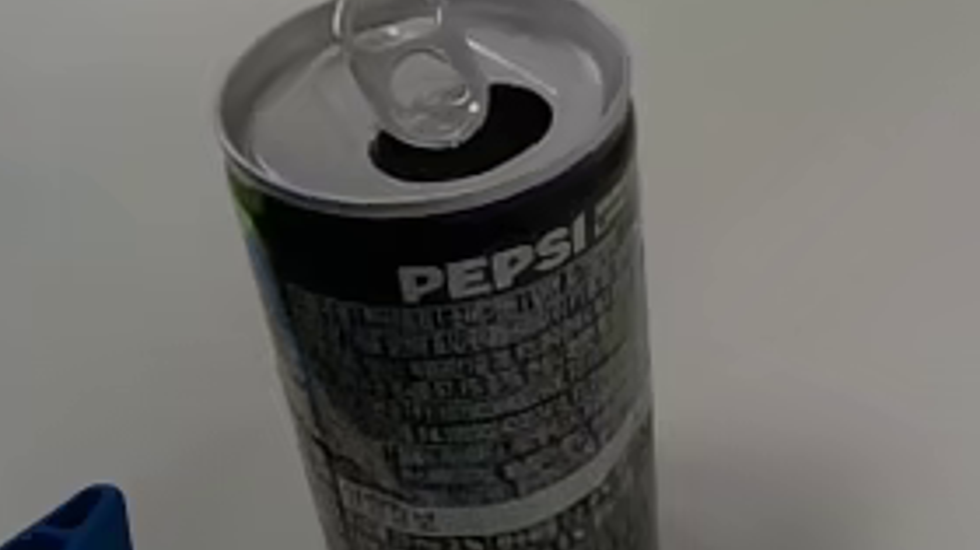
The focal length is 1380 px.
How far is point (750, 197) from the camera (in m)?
0.317
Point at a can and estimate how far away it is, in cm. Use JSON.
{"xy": [446, 239], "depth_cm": 15.6}
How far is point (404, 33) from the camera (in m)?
0.177
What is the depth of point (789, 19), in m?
0.384
